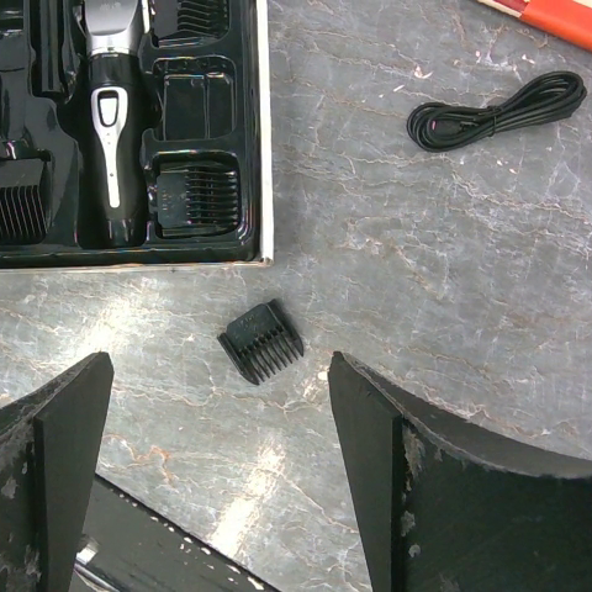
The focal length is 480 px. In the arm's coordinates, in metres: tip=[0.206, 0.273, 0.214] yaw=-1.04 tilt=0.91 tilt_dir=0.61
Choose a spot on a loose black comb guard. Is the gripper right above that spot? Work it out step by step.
Loose black comb guard: pixel (260, 341)
Spot straight below the gripper: (250, 337)
Offset right in the picture: about 0.008 m
Offset up in the picture: about -0.002 m
Picture right, in the arm's axes = (cos(yaw), sin(yaw)) = (cos(-1.04), sin(-1.04)) = (0.506, -0.862)
Picture up, in the arm's axes = (-sin(yaw), cos(yaw)) = (0.862, 0.506)
Move = offset right * picture right + offset up * picture up = 0.008 * (0.506, -0.862) + (-0.002) * (0.862, 0.506) = (0.002, -0.008) m
Goal = tip + move = (0.206, 0.273) + (0.002, -0.008) = (0.208, 0.265) m
Length of the move = sqrt(0.002^2 + (-0.008)^2) = 0.008 m
Lined up (within 0.02 m)? 0.008 < 0.02, so yes
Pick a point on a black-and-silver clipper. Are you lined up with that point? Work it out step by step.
Black-and-silver clipper: pixel (107, 123)
Spot straight below the gripper: (250, 337)
Offset right in the picture: about -0.087 m
Offset up in the picture: about 0.139 m
Picture right, in the arm's axes = (cos(yaw), sin(yaw)) = (cos(-1.04), sin(-1.04)) = (0.506, -0.862)
Picture up, in the arm's axes = (-sin(yaw), cos(yaw)) = (0.862, 0.506)
Move = offset right * picture right + offset up * picture up = -0.087 * (0.506, -0.862) + 0.139 * (0.862, 0.506) = (0.076, 0.145) m
Goal = tip + move = (0.206, 0.273) + (0.076, 0.145) = (0.282, 0.418) m
Length of the move = sqrt(0.076^2 + 0.145^2) = 0.164 m
Lined up (within 0.02 m)? 0.164 >= 0.02, so no
